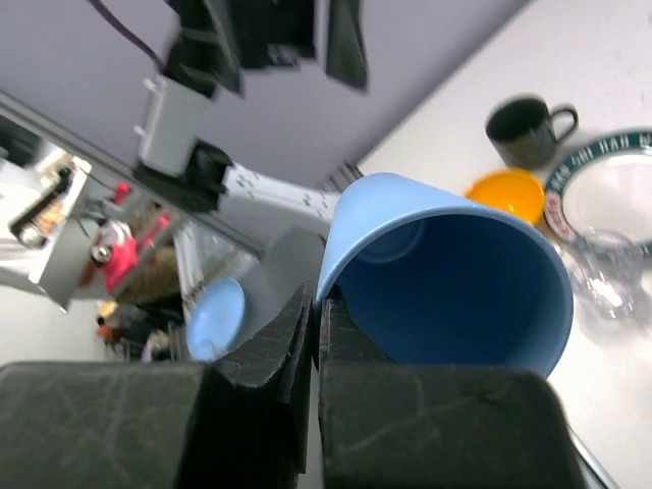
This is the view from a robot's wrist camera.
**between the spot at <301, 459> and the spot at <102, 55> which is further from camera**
The spot at <102, 55>.

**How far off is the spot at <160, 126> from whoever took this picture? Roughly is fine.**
About 46 centimeters.

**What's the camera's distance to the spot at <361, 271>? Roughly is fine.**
About 23 centimeters.

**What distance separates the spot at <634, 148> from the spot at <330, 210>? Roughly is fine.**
About 44 centimeters.

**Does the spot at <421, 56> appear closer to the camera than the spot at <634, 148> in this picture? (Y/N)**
N.

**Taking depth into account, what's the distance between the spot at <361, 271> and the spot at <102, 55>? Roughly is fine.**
About 63 centimeters.

